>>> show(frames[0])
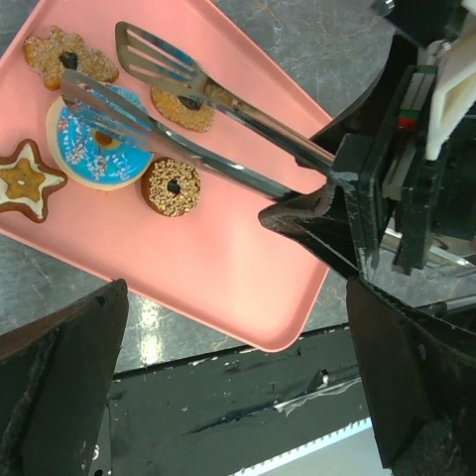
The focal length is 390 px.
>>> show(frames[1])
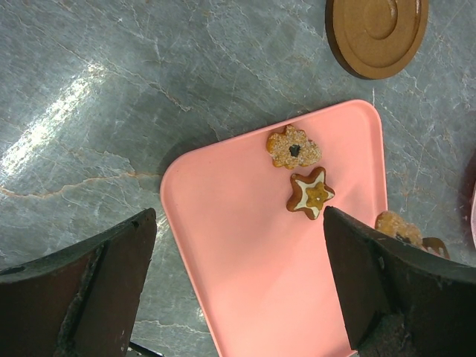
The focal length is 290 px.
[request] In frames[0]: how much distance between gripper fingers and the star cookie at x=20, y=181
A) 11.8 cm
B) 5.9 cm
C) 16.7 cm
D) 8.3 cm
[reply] C
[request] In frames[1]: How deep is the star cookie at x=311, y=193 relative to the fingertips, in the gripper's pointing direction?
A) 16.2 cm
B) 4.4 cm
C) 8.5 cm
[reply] C
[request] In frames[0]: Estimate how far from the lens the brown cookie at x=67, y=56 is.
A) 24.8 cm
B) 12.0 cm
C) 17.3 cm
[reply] A
